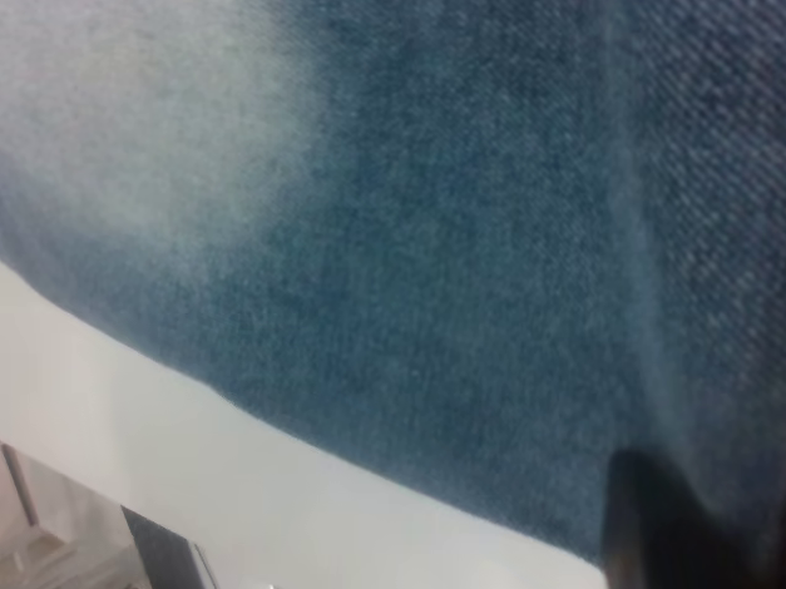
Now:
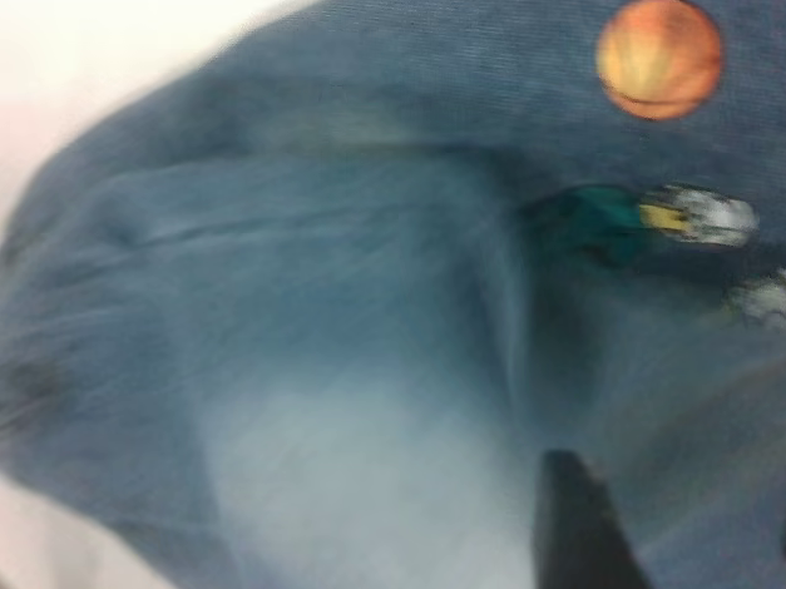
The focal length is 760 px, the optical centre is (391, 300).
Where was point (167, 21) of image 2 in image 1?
out of view
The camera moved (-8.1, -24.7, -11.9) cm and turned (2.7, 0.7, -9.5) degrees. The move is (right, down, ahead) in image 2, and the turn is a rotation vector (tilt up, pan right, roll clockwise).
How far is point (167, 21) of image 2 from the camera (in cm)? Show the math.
In image 1: out of view, so can't triangulate
Depth by eye: about 30.7 cm
